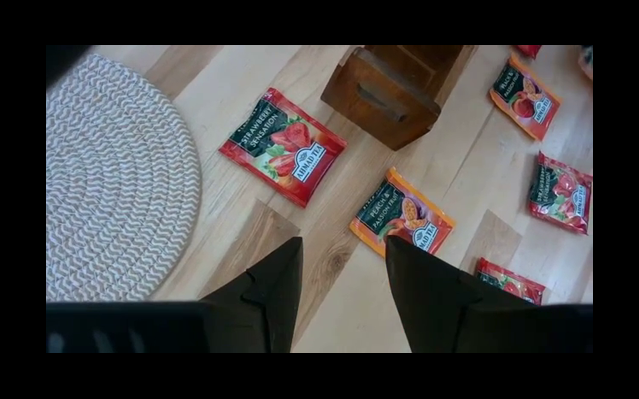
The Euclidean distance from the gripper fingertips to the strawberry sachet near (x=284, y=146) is 12 cm.
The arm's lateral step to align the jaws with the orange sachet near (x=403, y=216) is 6 cm right.
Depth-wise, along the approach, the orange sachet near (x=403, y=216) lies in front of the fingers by 11 cm.
